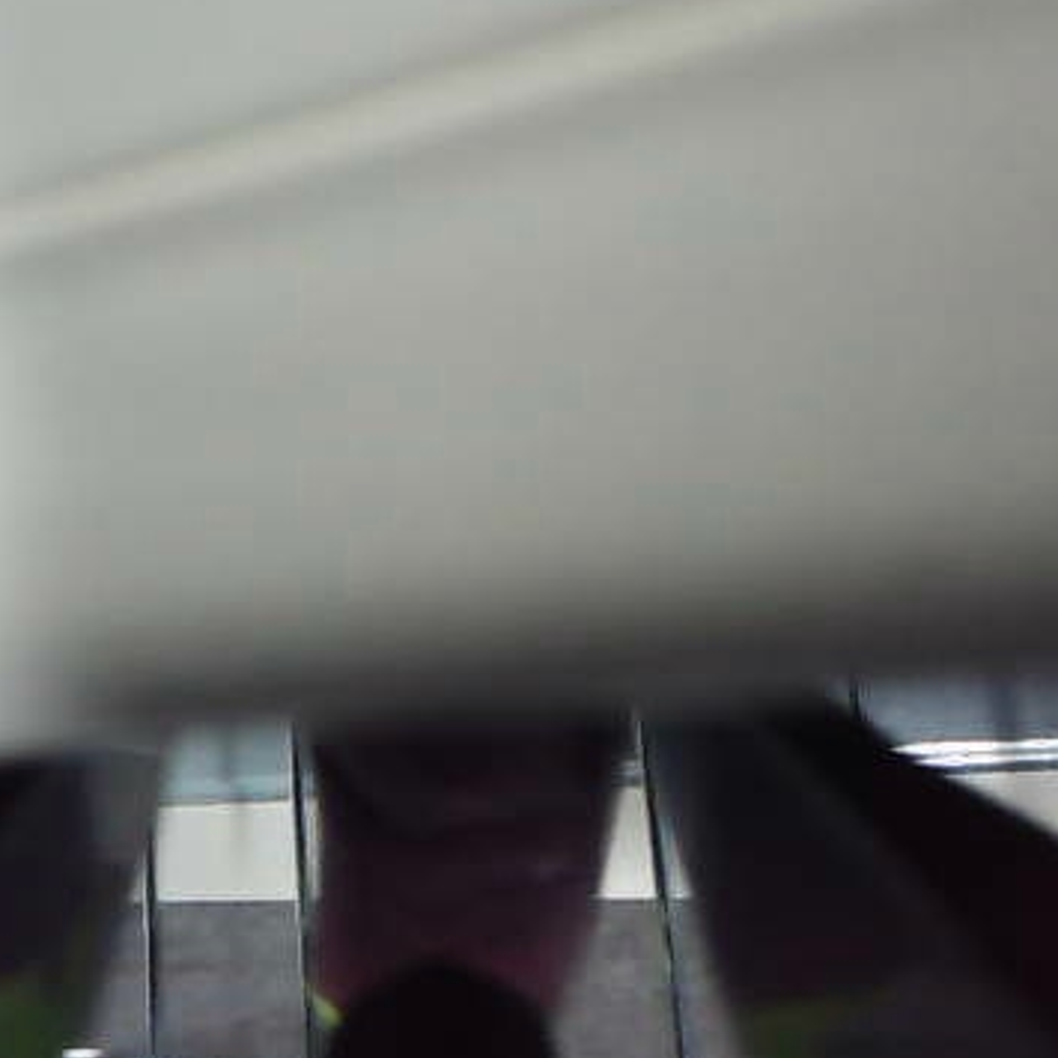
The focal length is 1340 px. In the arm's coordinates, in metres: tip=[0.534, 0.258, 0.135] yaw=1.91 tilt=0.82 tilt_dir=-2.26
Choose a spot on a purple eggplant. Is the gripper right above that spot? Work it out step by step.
Purple eggplant: at (457, 883)
Going straight down, the gripper lands at: (418, 618)
Offset right in the picture ≈ 0.024 m
Offset up in the picture ≈ -0.021 m
Picture right, in the arm's axes = (cos(yaw), sin(yaw)) = (cos(1.91), sin(1.91)) = (-0.333, 0.943)
Picture up, in the arm's axes = (-sin(yaw), cos(yaw)) = (-0.943, -0.333)
Move = offset right * picture right + offset up * picture up = 0.024 * (-0.333, 0.943) + (-0.021) * (-0.943, -0.333) = (0.012, 0.030) m
New position = tip + move = (0.534, 0.258) + (0.012, 0.030) = (0.546, 0.288) m
Length of the move = sqrt(0.012^2 + 0.030^2) = 0.032 m
Lined up (within 0.02 m)? 0.032 >= 0.02, so no
